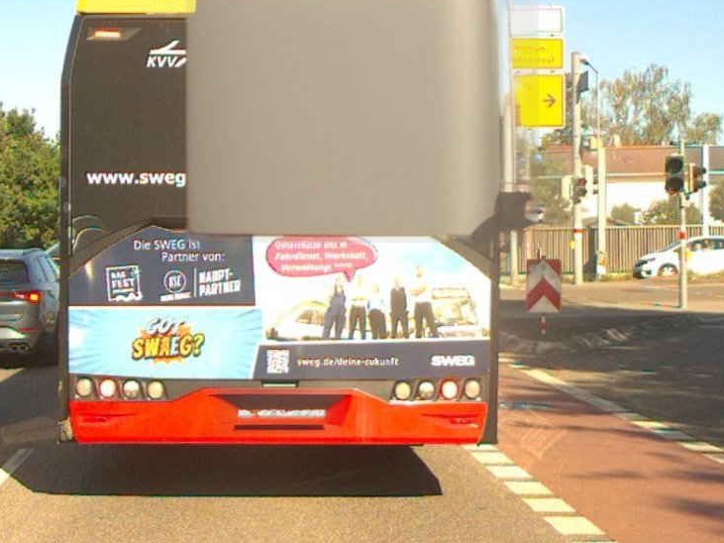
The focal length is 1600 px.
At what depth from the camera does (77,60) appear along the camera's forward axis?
8885 mm

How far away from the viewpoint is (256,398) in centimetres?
908

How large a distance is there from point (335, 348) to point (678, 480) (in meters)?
2.89

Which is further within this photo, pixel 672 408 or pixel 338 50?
pixel 672 408

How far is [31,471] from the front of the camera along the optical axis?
35.0ft

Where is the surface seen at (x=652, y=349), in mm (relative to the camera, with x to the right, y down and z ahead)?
(4181, 1059, 23288)

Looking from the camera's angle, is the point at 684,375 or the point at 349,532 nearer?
the point at 349,532

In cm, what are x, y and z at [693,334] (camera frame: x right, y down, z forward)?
(533, 97, 2604)

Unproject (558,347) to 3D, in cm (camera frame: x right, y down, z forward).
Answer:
(280, 103, 2309)

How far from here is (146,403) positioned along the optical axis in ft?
29.6

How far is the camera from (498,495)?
389 inches

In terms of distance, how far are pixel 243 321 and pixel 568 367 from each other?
1140 cm

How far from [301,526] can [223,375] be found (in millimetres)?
931

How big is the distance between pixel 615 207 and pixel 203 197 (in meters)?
58.5

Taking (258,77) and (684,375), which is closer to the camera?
(258,77)

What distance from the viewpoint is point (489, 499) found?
970 cm

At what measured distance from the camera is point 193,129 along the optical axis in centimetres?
899

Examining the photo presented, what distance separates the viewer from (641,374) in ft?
63.0

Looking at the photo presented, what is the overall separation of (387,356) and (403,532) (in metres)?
1.01

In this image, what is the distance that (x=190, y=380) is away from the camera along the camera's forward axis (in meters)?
9.02

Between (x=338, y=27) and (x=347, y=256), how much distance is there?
1.23 meters

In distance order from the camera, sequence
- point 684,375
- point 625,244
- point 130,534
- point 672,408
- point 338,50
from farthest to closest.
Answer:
1. point 625,244
2. point 684,375
3. point 672,408
4. point 338,50
5. point 130,534

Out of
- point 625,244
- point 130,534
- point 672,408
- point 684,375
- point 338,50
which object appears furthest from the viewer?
point 625,244
